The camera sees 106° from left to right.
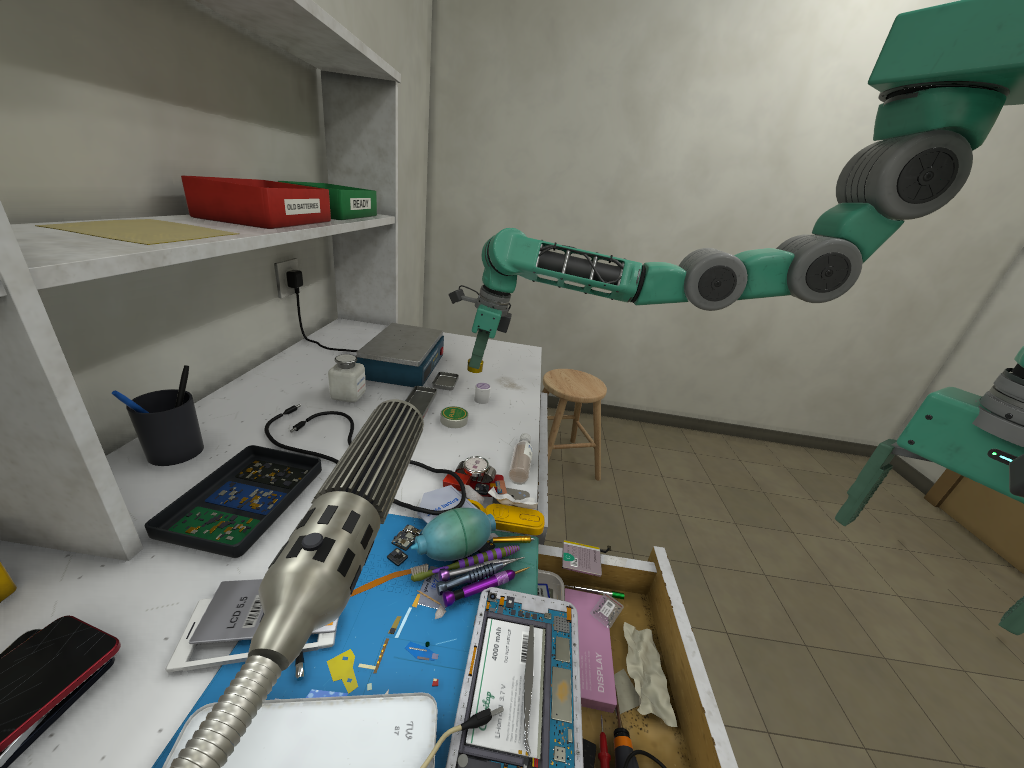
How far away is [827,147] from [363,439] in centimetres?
240.6

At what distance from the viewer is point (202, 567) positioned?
17.31 inches

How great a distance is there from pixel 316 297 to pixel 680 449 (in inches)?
77.74

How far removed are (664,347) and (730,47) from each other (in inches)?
53.00

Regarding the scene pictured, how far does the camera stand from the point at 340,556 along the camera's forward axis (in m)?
0.205

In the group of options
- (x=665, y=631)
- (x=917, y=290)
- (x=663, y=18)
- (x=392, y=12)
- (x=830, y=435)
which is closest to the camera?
(x=665, y=631)

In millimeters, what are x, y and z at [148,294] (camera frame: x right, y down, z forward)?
(-578, -142, 619)

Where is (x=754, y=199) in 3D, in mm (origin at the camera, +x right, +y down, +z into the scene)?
(1168, -889, 1875)

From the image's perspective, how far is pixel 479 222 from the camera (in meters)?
2.017

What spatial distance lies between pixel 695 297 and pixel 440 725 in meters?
0.690

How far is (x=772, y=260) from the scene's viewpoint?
65.4 cm

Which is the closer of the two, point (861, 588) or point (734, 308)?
point (861, 588)

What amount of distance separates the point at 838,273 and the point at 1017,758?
1.512m

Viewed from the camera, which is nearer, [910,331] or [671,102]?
[671,102]

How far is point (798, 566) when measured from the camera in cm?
155.3

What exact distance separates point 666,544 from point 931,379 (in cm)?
196.6

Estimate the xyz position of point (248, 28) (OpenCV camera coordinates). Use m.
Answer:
(-0.474, -0.639, 0.699)

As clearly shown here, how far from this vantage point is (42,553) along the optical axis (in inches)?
16.93

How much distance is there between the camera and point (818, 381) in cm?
224.7

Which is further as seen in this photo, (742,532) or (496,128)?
(496,128)

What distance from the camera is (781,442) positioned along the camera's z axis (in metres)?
2.425

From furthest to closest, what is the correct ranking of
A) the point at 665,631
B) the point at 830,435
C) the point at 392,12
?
the point at 830,435 → the point at 392,12 → the point at 665,631

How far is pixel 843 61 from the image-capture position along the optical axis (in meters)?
1.631
